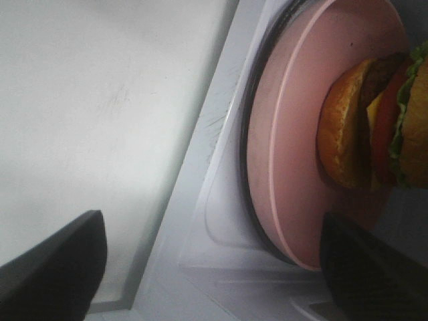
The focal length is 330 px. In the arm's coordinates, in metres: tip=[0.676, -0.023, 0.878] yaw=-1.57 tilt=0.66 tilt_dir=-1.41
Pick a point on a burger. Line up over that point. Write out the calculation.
Burger: at (375, 127)
Spot straight below the gripper: (93, 157)
Offset right in the image ≈ 0.164 m
Offset up in the image ≈ 0.015 m
Image right, in the arm's axes = (cos(yaw), sin(yaw)) = (cos(-1.57), sin(-1.57)) = (0.001, -1.000)
Image up, in the arm's axes = (-sin(yaw), cos(yaw)) = (1.000, 0.001)
Move = offset right · image right + offset up · image up = 0.164 · (0.001, -1.000) + 0.015 · (1.000, 0.001) = (0.015, -0.164) m
New position = tip + move = (0.676, -0.023) + (0.015, -0.164) = (0.691, -0.187) m
Length of the move = √(0.015² + (-0.164)²) = 0.165 m
Already lined up (within 0.02 m)? 0.165 ≥ 0.02, so no
